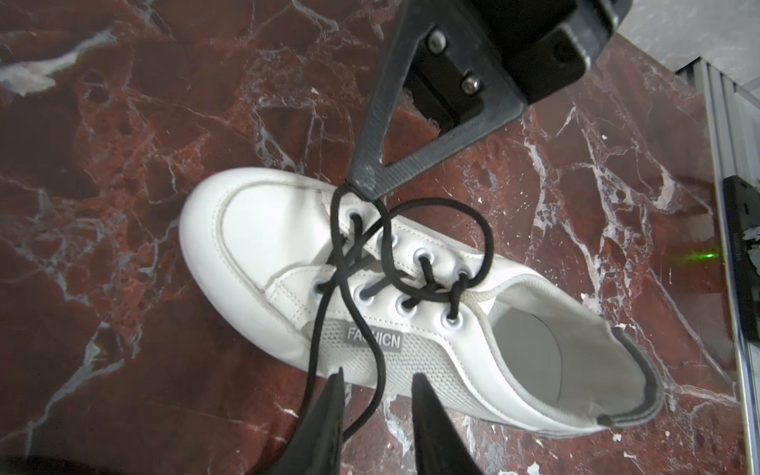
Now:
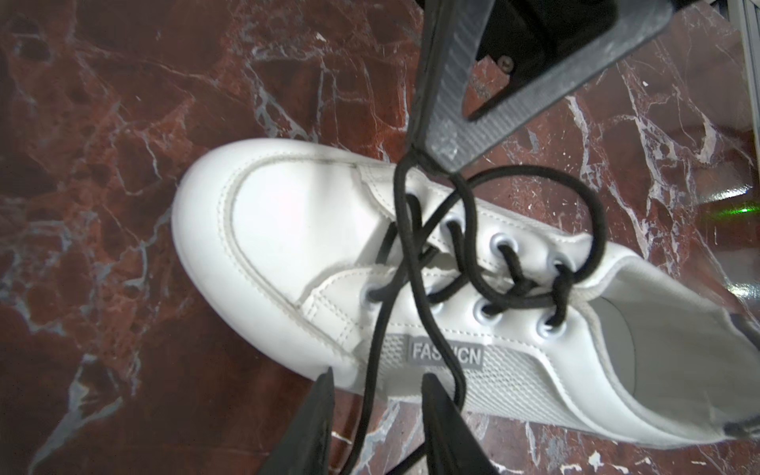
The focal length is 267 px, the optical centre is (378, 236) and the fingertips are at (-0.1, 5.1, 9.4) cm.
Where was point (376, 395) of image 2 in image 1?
[318, 368]
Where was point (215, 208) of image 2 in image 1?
[210, 215]
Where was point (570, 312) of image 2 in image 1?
[463, 309]
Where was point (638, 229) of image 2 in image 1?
[590, 263]
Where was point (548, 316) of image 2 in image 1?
[447, 311]
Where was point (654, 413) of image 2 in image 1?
[540, 401]
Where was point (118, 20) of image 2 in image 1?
[160, 75]
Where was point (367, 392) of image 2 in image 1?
[311, 364]
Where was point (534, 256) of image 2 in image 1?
[443, 266]
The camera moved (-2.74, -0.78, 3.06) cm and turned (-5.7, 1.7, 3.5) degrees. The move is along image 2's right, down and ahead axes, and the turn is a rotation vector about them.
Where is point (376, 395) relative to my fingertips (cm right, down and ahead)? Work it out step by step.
Same point in image 1: (318, 368)
Lens distortion: small
With the camera's turn undone = (318, 368) rotated by (5.7, -1.7, -3.5) degrees = (320, 341)
Disparity in x = 320 - 376 = -56 px
Pixels from centre = 320 - 378 = -58 px
Depth = (focal length · move right - pixels from centre · move ahead) / disparity = (267 · (-2.74) - (-58) · 3.06) / (-56) = (-731.58 - (-177.48)) / (-56) = -554.1 / (-56) = 9.9 cm
Right of the camera ≈ -0.1 cm
Down from the camera ≈ 5.5 cm
From the fingertips = (right, down, depth) - fingertips = (-0.1, 5.5, 9.9) - (-0.1, 5.1, 9.4) = (0.0, 0.4, 0.5) cm
Would the fingertips close on that exact spot? yes
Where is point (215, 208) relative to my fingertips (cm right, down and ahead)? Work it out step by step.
Same point in image 1: (210, 215)
Lens distortion: small
With the camera's turn undone = (210, 215) rotated by (5.7, -1.7, -3.5) degrees = (195, 198)
Disparity in x = 195 - 215 = -20 px
Pixels from centre = 195 - 378 = -183 px
Depth = (focal length · move right - pixels from centre · move ahead) / disparity = (267 · (-2.74) - (-183) · 3.06) / (-20) = (-731.58 - (-559.98)) / (-20) = -171.6 / (-20) = 8.6 cm
Right of the camera = (x - centre x) · depth / focal length = (215 - 378) · 8.6 / 267 = -5.3 cm
Down from the camera = (y - centre y) · depth / focal length = (208 - 236) · 8.6 / 267 = -0.9 cm
From the fingertips = (right, down, depth) - fingertips = (-5.3, -0.9, 8.6) - (-0.1, 5.1, 9.4) = (-5.2, -6.0, -0.8) cm
Would the fingertips close on that exact spot? no
